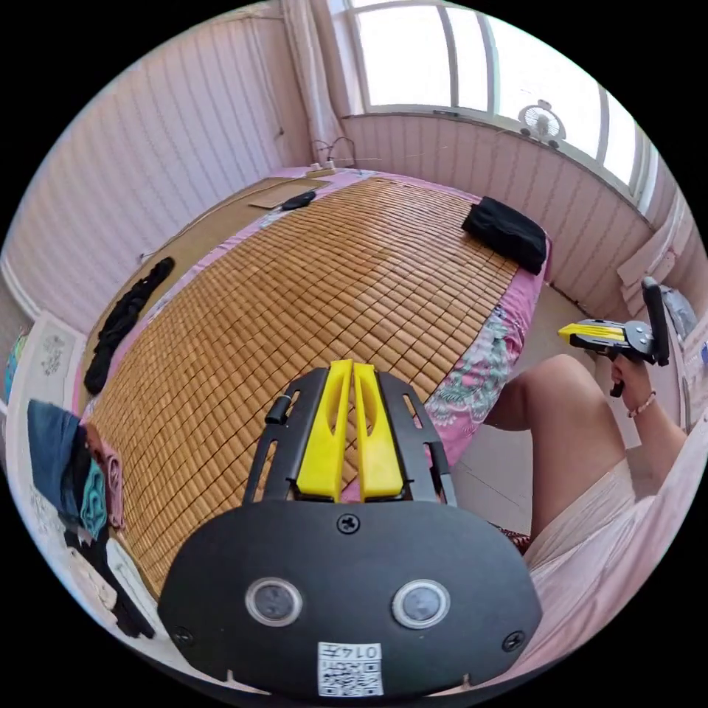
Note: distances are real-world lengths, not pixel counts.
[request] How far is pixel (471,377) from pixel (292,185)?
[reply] Best guess: 1.33 m.
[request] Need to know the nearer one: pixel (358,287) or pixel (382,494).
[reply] Pixel (382,494).
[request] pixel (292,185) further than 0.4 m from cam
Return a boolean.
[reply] True
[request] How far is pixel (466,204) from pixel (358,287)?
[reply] Roughly 0.65 m.
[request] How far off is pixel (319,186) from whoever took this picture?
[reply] Roughly 0.83 m.
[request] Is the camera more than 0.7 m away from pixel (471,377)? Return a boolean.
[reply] False
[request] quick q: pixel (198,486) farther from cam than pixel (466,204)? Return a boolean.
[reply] False
